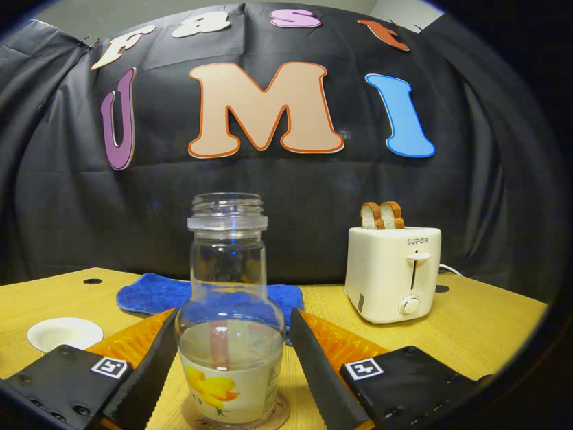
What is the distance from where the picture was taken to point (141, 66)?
0.449 metres

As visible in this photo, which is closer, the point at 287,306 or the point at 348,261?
the point at 287,306

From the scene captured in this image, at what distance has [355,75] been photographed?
0.492 metres

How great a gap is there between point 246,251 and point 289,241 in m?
0.414

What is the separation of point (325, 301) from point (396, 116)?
0.563 m

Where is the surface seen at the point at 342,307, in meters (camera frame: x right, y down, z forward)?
(0.122, 0.207, 0.398)

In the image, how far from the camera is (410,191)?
1.655 feet

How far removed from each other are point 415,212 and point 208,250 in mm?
559

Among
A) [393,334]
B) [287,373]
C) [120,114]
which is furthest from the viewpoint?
[120,114]

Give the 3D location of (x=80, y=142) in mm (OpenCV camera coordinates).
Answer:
(-691, -303, 464)

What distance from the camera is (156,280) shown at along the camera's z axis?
1.348 feet

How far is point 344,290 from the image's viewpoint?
49.5cm

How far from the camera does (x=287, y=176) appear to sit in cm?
49.6

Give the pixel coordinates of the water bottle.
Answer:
(229, 324)

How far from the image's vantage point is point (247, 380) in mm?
83

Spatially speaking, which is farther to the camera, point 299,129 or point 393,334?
point 299,129

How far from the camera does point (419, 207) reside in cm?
50.5

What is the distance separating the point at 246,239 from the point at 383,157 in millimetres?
513
